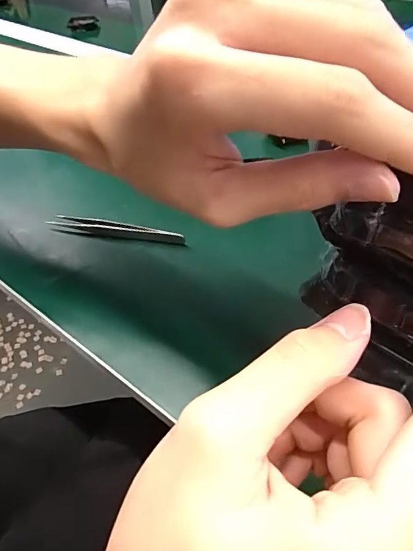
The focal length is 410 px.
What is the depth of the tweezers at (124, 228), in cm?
32.4
